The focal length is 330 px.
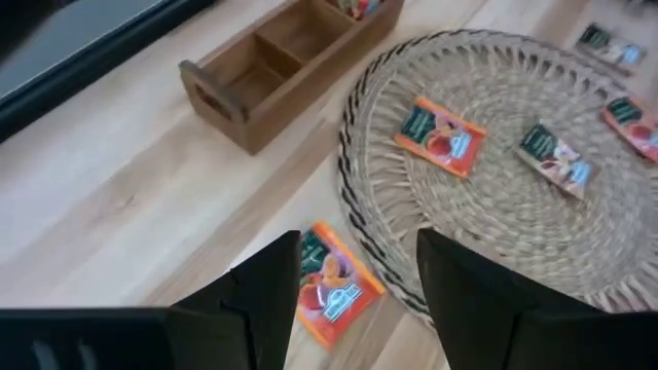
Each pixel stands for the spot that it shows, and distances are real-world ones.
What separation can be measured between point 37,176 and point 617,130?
1.790 feet

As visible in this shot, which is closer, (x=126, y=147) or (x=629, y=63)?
(x=126, y=147)

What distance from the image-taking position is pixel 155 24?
34.3 cm

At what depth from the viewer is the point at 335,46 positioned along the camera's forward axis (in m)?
0.304

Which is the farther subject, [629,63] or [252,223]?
[629,63]

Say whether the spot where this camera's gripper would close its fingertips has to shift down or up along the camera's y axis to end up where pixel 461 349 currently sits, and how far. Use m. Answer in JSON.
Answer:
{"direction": "down", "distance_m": 0.019}

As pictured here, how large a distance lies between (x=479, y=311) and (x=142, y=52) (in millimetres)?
383

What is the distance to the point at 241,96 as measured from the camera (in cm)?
31.7

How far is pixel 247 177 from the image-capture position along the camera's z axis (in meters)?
0.290

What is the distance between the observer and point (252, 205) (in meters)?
0.279

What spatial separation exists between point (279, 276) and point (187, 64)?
238mm

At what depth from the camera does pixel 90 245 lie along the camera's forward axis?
0.821 ft

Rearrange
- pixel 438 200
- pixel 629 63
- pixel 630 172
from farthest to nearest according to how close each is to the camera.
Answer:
pixel 629 63 → pixel 630 172 → pixel 438 200

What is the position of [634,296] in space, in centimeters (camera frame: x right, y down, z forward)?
(25.5, 9.2, 27.7)

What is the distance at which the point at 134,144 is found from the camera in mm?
291

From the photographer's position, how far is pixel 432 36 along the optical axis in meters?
0.386

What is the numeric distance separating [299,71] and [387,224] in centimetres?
15.1

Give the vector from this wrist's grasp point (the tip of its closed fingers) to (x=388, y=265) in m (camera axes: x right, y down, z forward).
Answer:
(0.035, 0.044, 0.157)

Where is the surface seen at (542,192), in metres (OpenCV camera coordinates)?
(0.196, 0.005, 0.308)

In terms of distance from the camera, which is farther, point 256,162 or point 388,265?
point 256,162

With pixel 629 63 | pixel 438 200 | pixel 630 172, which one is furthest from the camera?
pixel 629 63

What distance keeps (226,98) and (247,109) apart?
0.017 metres

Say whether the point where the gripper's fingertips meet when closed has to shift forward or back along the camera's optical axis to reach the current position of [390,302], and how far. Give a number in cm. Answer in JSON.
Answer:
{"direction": "forward", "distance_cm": 14.7}

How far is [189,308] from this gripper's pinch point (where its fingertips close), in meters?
0.061

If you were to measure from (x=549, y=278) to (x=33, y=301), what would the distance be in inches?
15.45

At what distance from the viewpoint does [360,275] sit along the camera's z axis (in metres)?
0.258

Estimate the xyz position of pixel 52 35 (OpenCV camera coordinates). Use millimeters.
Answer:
(-273, -149, 324)
